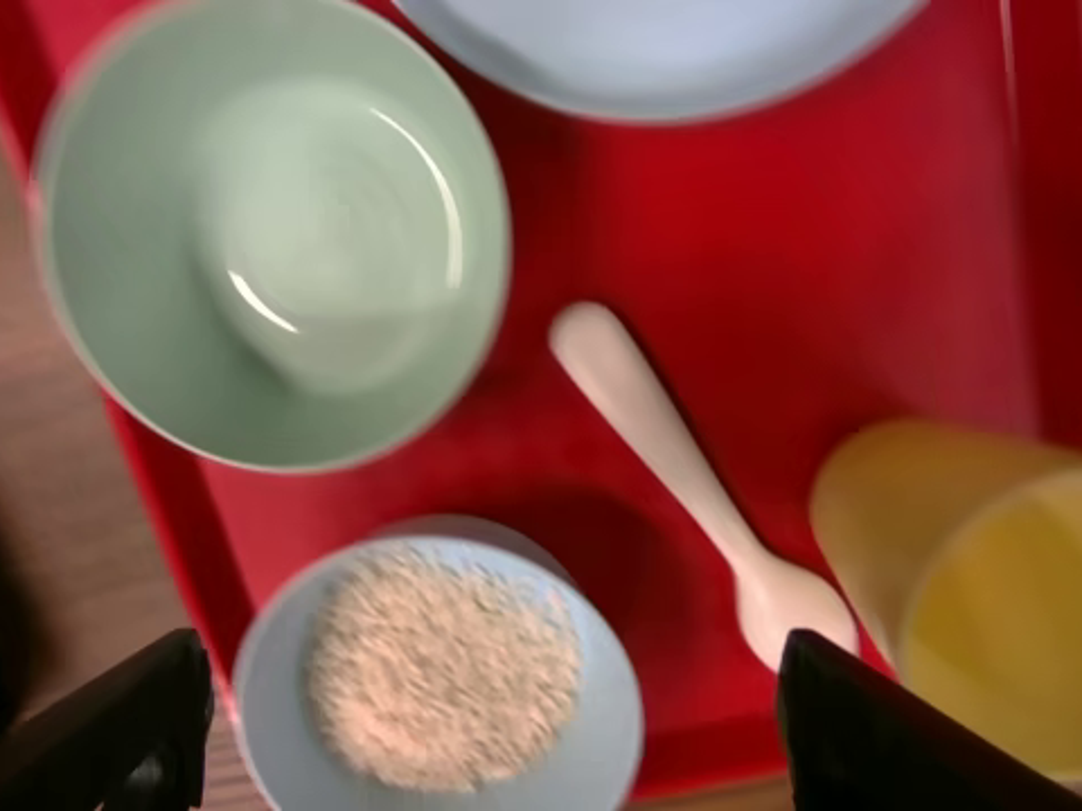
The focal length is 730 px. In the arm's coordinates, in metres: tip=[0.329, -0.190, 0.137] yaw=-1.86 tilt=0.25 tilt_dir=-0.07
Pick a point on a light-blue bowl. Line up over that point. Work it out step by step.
Light-blue bowl: pixel (580, 778)
Going straight down, the gripper lands at: (522, 417)
Gap right in the picture: about 0.020 m
Gap up in the picture: about -0.107 m
Picture right, in the arm's axes = (cos(yaw), sin(yaw)) = (cos(-1.86), sin(-1.86)) = (-0.285, -0.958)
Picture up, in the arm's axes = (-sin(yaw), cos(yaw)) = (0.958, -0.285)
Move = gap right * picture right + gap up * picture up = 0.020 * (-0.285, -0.958) + (-0.107) * (0.958, -0.285) = (-0.108, 0.011) m
Target = tip + move = (0.329, -0.190) + (-0.108, 0.011) = (0.221, -0.179) m
Distance to move = sqrt((-0.108)^2 + 0.011^2) = 0.109 m
Lined up before moving (within 0.02 m)? 0.109 >= 0.02, so no
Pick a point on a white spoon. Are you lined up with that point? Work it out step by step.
White spoon: pixel (792, 600)
Going straight down, the gripper lands at: (522, 417)
Gap right in the picture: about 0.089 m
Gap up in the picture: about -0.059 m
Picture right, in the arm's axes = (cos(yaw), sin(yaw)) = (cos(-1.86), sin(-1.86)) = (-0.285, -0.958)
Picture up, in the arm's axes = (-sin(yaw), cos(yaw)) = (0.958, -0.285)
Move = gap right * picture right + gap up * picture up = 0.089 * (-0.285, -0.958) + (-0.059) * (0.958, -0.285) = (-0.082, -0.068) m
Target = tip + move = (0.329, -0.190) + (-0.082, -0.068) = (0.247, -0.258) m
Distance to move = sqrt((-0.082)^2 + (-0.068)^2) = 0.107 m
Lined up (within 0.02 m)? 0.107 >= 0.02, so no
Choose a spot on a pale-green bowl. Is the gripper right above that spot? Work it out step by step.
Pale-green bowl: pixel (269, 212)
Going straight down, the gripper lands at: (522, 417)
Gap right in the picture: about -0.078 m
Gap up in the picture: about 0.063 m
Picture right, in the arm's axes = (cos(yaw), sin(yaw)) = (cos(-1.86), sin(-1.86)) = (-0.285, -0.958)
Picture up, in the arm's axes = (-sin(yaw), cos(yaw)) = (0.958, -0.285)
Move = gap right * picture right + gap up * picture up = -0.078 * (-0.285, -0.958) + 0.063 * (0.958, -0.285) = (0.083, 0.057) m
Target = tip + move = (0.329, -0.190) + (0.083, 0.057) = (0.412, -0.133) m
Distance to move = sqrt(0.083^2 + 0.057^2) = 0.101 m
Lined up (within 0.02 m)? 0.101 >= 0.02, so no
